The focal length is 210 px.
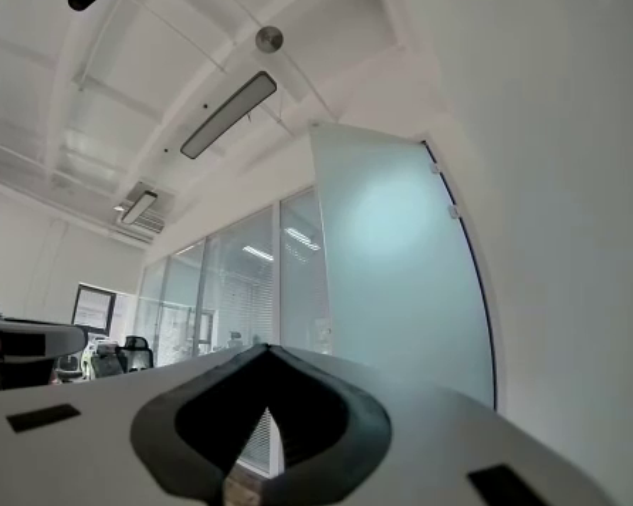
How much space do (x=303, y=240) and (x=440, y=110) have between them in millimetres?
1490

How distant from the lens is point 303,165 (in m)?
1.947

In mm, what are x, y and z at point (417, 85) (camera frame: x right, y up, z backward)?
(937, 1396, -1507)

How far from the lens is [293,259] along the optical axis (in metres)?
1.716

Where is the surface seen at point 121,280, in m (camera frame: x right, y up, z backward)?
(-3.822, -0.636, -3.181)

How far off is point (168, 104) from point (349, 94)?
84.29 inches

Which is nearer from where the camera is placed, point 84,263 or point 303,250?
point 303,250

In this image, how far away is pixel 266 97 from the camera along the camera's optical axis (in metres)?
1.387

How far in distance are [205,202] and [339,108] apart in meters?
2.184

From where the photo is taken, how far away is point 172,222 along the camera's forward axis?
10.774 feet

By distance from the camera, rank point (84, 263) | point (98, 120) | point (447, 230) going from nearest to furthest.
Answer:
point (447, 230)
point (98, 120)
point (84, 263)

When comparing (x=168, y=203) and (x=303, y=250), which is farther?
(x=168, y=203)

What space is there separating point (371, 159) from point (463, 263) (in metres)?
0.759

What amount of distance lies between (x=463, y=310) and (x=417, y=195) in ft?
2.129

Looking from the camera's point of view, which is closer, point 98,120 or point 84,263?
point 98,120

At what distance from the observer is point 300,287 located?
1607 mm

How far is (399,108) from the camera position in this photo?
155.4 centimetres

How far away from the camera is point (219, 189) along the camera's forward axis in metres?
2.669

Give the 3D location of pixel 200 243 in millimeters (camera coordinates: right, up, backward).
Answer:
(-1496, 107, -2516)

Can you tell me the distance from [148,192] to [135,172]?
85.6cm

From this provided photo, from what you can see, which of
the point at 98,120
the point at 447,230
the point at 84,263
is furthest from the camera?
the point at 84,263

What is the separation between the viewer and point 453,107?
1266 millimetres

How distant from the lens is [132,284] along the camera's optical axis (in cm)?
335.7
